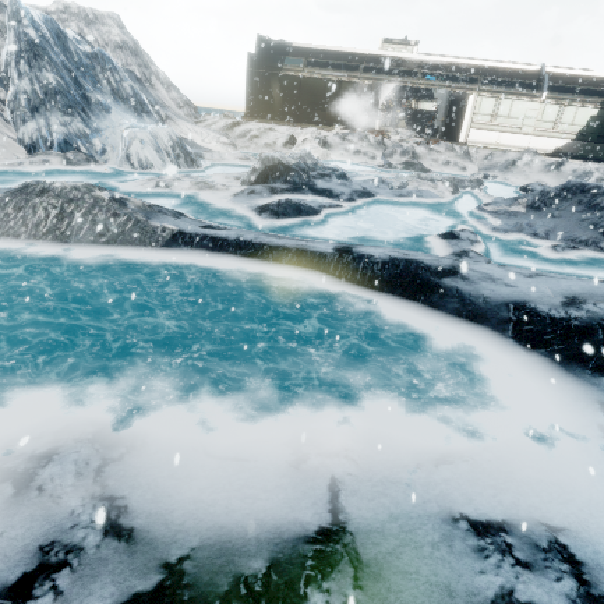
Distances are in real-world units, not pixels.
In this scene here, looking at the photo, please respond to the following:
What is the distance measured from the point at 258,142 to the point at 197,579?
2439cm

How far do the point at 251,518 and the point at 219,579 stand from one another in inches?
26.9

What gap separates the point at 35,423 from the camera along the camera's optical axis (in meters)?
4.78

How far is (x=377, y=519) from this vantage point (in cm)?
378

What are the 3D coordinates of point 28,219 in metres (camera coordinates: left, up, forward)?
(5.78, 1.69, 9.80)

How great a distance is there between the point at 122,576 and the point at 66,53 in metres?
23.4

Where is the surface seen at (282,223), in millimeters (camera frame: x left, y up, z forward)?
(533, 2102, 12680)

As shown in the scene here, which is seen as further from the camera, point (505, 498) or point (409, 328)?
point (409, 328)

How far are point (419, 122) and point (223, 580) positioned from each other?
126 feet

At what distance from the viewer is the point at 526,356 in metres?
6.87

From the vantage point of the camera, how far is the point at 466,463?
4654 millimetres

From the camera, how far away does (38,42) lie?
1917cm

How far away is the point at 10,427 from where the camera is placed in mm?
4718

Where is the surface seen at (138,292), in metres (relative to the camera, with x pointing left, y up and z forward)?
(3.01, 0.14, 8.35)

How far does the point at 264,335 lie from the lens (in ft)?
23.9

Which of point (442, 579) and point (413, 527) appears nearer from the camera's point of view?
point (442, 579)

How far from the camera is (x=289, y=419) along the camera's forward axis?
5.24m

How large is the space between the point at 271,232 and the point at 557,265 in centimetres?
768

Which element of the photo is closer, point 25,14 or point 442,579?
point 442,579

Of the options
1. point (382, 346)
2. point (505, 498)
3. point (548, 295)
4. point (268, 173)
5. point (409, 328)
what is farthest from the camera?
point (268, 173)

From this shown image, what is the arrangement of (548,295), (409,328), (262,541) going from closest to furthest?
1. (262,541)
2. (409,328)
3. (548,295)

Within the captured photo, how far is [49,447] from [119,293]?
13.9 feet

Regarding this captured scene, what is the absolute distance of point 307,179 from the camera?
1661cm
